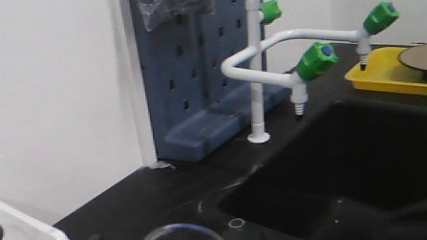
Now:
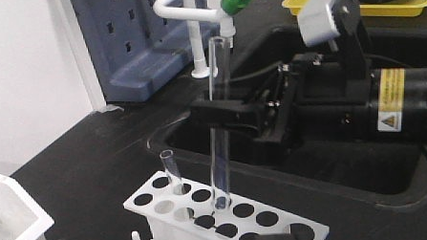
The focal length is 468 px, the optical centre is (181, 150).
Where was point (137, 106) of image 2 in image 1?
[188, 166]
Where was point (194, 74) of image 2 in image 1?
[250, 138]
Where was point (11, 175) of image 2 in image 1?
[55, 225]
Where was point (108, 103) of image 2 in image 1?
[159, 160]
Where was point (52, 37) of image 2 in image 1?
[113, 88]
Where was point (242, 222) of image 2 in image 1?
out of view
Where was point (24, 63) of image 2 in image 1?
[83, 111]
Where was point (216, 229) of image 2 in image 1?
out of view
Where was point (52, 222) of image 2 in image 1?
out of view
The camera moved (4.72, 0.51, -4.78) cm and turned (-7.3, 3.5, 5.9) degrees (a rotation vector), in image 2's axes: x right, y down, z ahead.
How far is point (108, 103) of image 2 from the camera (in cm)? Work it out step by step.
Same point in image 1: (159, 160)
Lens distortion: small
With the camera's turn undone = (159, 160) rotated by (7.3, -3.5, -5.9) degrees = (128, 104)
Shift in x = 128 - 108 = 20 px
Pixels from centre = 128 - 181 = -53 px
Depth = (focal length * move right - pixels from centre * move ahead) / shift = (468 * 4.72 - (-53) * (-4.78)) / 20 = (2208.96 - 253.34) / 20 = 1955.62 / 20 = 97.8 cm
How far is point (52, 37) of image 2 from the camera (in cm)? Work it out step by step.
Same point in image 1: (113, 88)
Lens distortion: small
With the camera's turn undone = (113, 88) rotated by (7.3, -3.5, -5.9) degrees = (72, 34)
Shift in x = 72 - 52 = 20 px
Pixels from centre = 72 - 181 = -109 px
Depth = (focal length * move right - pixels from centre * move ahead) / shift = (468 * 4.72 - (-109) * (-4.78)) / 20 = (2208.96 - 521.02) / 20 = 1687.94 / 20 = 84.4 cm
